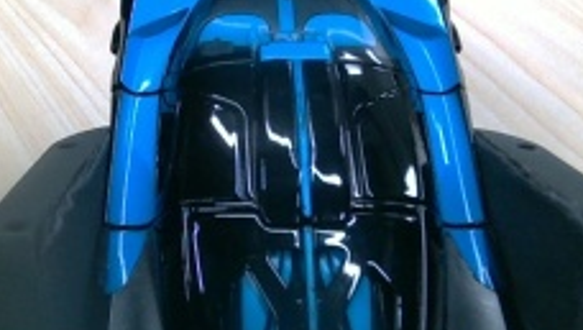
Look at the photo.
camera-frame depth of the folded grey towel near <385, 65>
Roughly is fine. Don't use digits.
Not visible
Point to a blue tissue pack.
Blue tissue pack not found
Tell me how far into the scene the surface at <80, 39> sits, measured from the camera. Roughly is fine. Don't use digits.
Twenty-five centimetres
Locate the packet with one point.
No packet in this image
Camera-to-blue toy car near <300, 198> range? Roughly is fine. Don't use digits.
Seven centimetres
